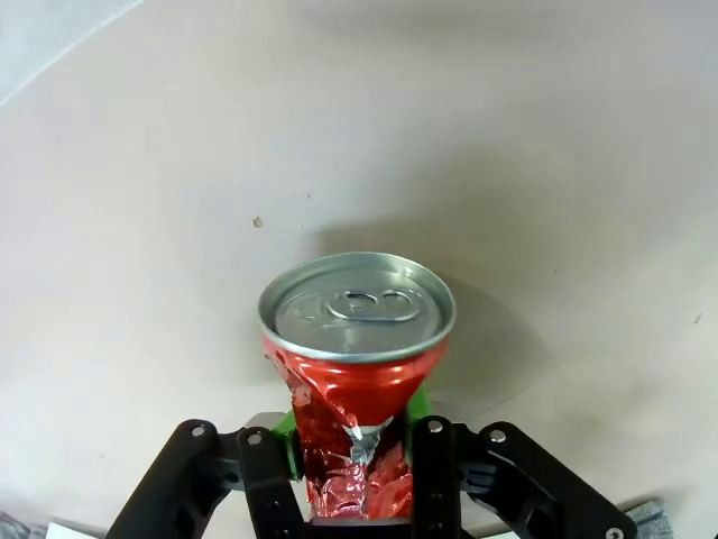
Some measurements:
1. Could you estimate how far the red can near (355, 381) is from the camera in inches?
4.4
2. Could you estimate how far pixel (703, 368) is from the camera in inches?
5.8
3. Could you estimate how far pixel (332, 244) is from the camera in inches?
5.6
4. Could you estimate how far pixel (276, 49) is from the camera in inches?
4.6
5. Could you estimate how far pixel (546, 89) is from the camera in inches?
4.5
